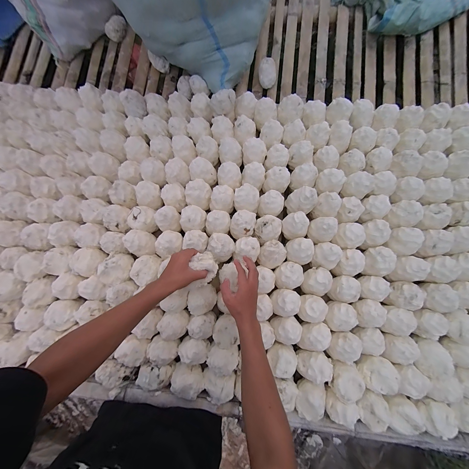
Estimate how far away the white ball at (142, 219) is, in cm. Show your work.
Edge pixels: (127, 220), (155, 220)
True size: about 9.3 cm
Size in pixels = 155 - 127 = 28 px
Focal length: about 210 px
Distance = focal length * true size / size in pixels = 210 * 9.3 / 28 = 69.8 cm
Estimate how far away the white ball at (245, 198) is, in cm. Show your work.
Edge pixels: (246, 183), (246, 210)
True size: about 8.9 cm
Size in pixels = 210 - 183 = 27 px
Distance = focal length * true size / size in pixels = 210 * 8.9 / 27 = 69.2 cm
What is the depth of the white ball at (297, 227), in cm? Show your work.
Edge pixels: (295, 212), (295, 238)
True size: about 8.5 cm
Size in pixels = 238 - 212 = 26 px
Distance = focal length * true size / size in pixels = 210 * 8.5 / 26 = 68.7 cm
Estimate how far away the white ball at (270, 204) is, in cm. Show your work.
Edge pixels: (273, 189), (273, 216)
True size: about 8.8 cm
Size in pixels = 216 - 189 = 27 px
Distance = focal length * true size / size in pixels = 210 * 8.8 / 27 = 68.4 cm
